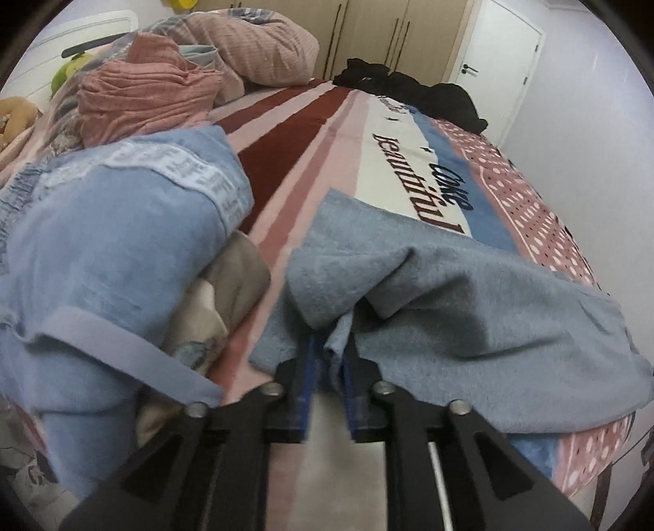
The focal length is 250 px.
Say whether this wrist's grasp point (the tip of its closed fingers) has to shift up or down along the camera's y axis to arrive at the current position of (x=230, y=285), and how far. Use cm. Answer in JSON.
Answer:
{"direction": "up", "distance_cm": 2.9}

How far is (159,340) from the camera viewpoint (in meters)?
0.072

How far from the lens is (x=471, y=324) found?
0.430 ft

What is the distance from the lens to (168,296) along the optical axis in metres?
0.076

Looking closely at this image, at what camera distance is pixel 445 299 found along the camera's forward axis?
0.133m

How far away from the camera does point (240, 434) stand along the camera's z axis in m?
0.054

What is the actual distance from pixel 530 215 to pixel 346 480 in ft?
1.650

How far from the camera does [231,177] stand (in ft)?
0.401

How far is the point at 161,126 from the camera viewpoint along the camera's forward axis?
0.271 m

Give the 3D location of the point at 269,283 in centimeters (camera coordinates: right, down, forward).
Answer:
(-3.6, 0.6, 16.0)

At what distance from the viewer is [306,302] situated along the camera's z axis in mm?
133

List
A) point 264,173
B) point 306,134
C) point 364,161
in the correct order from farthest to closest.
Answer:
1. point 306,134
2. point 364,161
3. point 264,173

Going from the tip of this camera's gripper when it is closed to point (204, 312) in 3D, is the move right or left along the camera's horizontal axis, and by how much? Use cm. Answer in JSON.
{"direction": "left", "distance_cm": 5.5}

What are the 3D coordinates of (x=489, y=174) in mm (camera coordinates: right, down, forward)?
(354, -216, 422)

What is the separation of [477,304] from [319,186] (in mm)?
190

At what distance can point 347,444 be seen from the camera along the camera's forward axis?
110 mm

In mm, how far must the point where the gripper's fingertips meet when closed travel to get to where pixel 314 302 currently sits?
21

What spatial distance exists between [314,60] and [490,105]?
7.616 feet

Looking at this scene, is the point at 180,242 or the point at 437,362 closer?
the point at 180,242

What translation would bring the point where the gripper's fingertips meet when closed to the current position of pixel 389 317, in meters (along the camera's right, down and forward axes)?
(0.038, -0.010, 0.012)

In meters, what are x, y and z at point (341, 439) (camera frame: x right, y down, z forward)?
(0.008, 0.087, 0.111)

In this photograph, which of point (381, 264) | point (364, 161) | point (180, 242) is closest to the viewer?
point (180, 242)

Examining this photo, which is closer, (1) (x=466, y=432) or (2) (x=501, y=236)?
(1) (x=466, y=432)

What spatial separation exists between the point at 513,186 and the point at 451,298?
1.658ft

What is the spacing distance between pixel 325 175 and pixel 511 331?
244 millimetres

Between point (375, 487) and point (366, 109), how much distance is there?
73.9 cm

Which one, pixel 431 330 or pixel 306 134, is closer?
pixel 431 330
